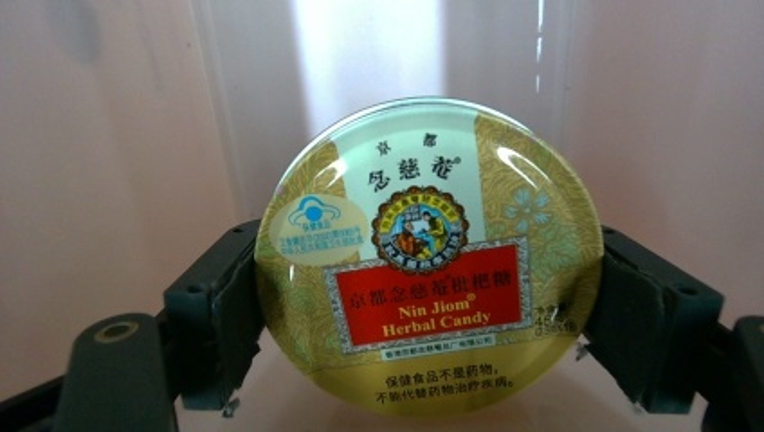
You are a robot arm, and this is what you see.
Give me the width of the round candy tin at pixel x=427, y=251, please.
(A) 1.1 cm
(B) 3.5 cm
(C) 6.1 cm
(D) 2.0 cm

(C) 6.1 cm

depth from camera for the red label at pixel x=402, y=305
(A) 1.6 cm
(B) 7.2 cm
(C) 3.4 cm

(B) 7.2 cm

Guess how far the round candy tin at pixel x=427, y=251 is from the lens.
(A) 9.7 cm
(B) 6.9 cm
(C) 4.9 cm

(B) 6.9 cm

